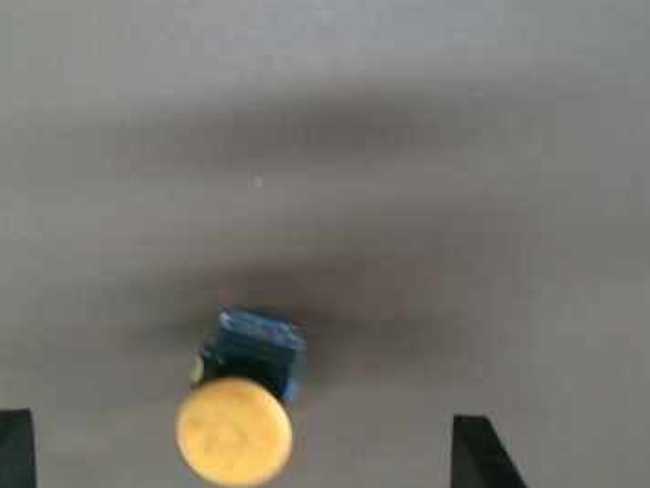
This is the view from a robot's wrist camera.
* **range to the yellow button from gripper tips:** 3.2 inches
